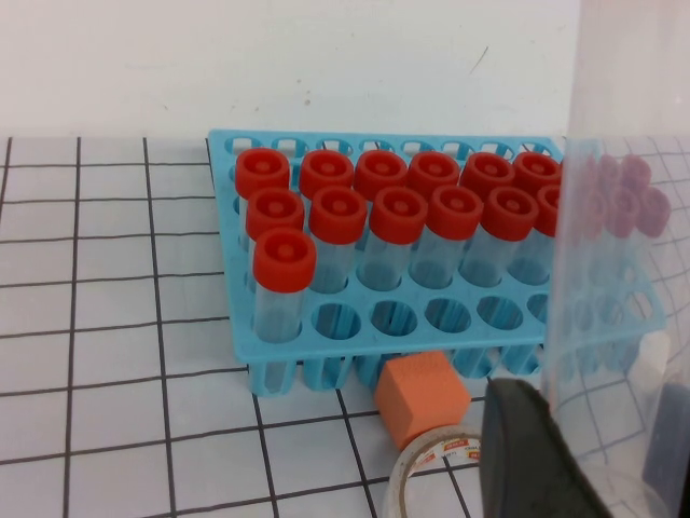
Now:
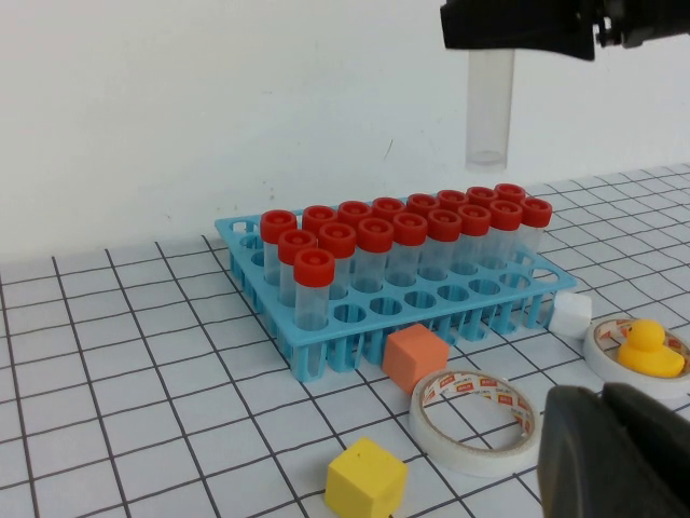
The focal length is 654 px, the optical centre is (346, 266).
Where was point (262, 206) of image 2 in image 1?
[292, 113]
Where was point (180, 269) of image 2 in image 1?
[161, 184]
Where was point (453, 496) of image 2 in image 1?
out of view
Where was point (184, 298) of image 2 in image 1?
[150, 230]
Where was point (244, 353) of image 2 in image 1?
[195, 332]
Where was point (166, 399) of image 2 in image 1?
[65, 388]
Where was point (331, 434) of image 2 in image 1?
[267, 495]
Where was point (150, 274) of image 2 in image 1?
[119, 185]
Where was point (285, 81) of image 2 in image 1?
out of view
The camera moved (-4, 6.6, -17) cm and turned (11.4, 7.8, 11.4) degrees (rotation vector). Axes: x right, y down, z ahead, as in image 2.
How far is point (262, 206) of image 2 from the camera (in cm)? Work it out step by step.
In image 1: (292, 113)
Lens distortion: small
Corrected for the turn = (292, 113) rotated by (-11.4, -7.8, -11.4) degrees = (187, 266)
Shift in x = 187 - 262 = -75 px
Pixels from centre = 187 - 346 = -159 px
Depth = (focal length * move right - pixels from centre * move ahead) / shift = (654 * (-4) - (-159) * (-17)) / (-75) = (-2616 - 2703) / (-75) = -5319 / (-75) = 70.9 cm
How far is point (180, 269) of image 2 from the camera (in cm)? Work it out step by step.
In image 1: (161, 184)
Lens distortion: small
Corrected for the turn = (161, 184) rotated by (-11.4, -7.8, -11.4) degrees = (60, 363)
Shift in x = 60 - 180 = -120 px
Pixels from centre = 60 - 346 = -286 px
Depth = (focal length * move right - pixels from centre * move ahead) / shift = (654 * (-4) - (-286) * (-17)) / (-120) = (-2616 - 4862) / (-120) = -7478 / (-120) = 62.3 cm
